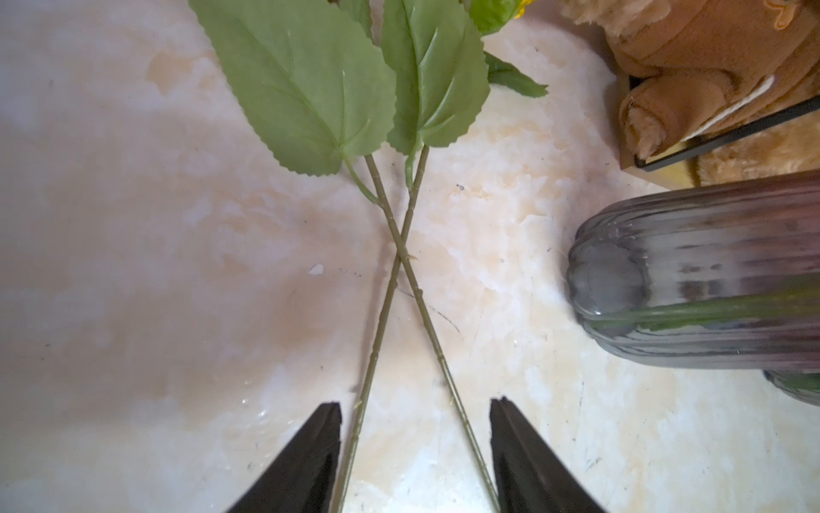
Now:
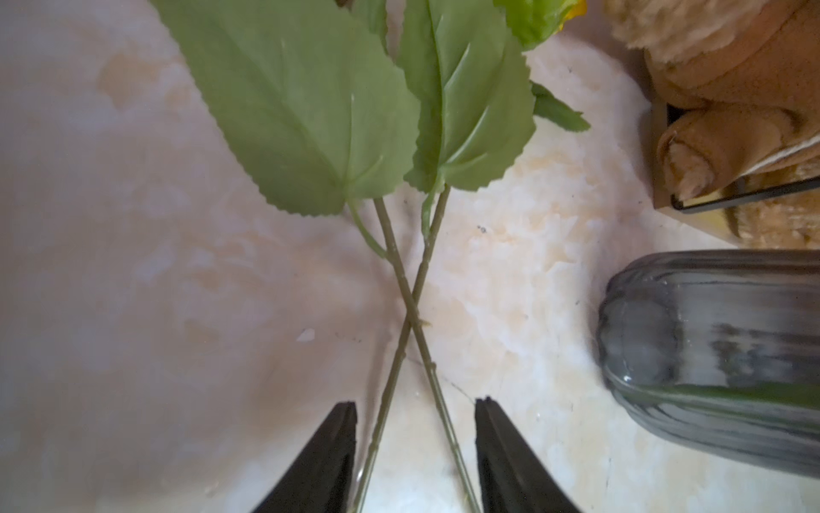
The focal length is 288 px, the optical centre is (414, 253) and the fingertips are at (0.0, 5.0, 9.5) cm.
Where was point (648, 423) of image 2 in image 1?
[617, 352]
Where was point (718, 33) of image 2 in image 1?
[653, 6]
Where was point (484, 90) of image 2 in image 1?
[450, 64]
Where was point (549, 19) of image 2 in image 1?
[507, 5]
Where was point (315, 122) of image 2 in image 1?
[316, 95]
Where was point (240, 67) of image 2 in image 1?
[256, 54]
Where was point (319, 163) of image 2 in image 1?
[320, 128]
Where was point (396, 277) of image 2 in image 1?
[388, 224]
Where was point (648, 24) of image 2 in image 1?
[586, 2]
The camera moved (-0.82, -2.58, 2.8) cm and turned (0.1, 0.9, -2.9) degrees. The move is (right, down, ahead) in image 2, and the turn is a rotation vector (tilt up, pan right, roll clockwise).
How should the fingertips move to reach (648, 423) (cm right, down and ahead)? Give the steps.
In image 1: (617, 352)
Lens distortion: small
Corrected for the turn = (617, 352) rotated by (-0.1, -0.9, 2.9) degrees = (605, 361)
Parallax in y = 361 - 423 = -62 px
Pixels from centre = 361 - 253 = 108 px
Depth = (focal length * move down - pixels from centre * move ahead) / parallax = (288 * (-2.58) - 108 * 2.8) / (-62) = (-743.04 - 302.4) / (-62) = -1045.44 / (-62) = 16.9 cm
Right of the camera ≈ 13.8 cm
Down from the camera ≈ 9.4 cm
Offset = (right, down, depth) - fingertips = (13.8, 9.4, 16.9) - (0.0, 5.0, 9.5) = (13.8, 4.4, 7.4) cm
Between the fingers? no
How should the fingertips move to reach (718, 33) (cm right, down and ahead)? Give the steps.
In image 1: (653, 6)
Lens distortion: small
Corrected for the turn = (653, 6) rotated by (-0.1, -0.9, 2.9) degrees = (657, 22)
Parallax in x = 657 - 718 = -61 px
Pixels from centre = 657 - 414 = 243 px
Depth = (focal length * move right - pixels from centre * move ahead) / parallax = (288 * (-0.82) - 243 * 2.8) / (-61) = (-236.16 - 680.4) / (-61) = -916.56 / (-61) = 15.0 cm
Right of the camera ≈ 15.9 cm
Down from the camera ≈ -10.8 cm
Offset = (right, down, depth) - fingertips = (15.9, -10.8, 15.0) - (0.0, 5.0, 9.5) = (15.9, -15.8, 5.5) cm
Between the fingers? no
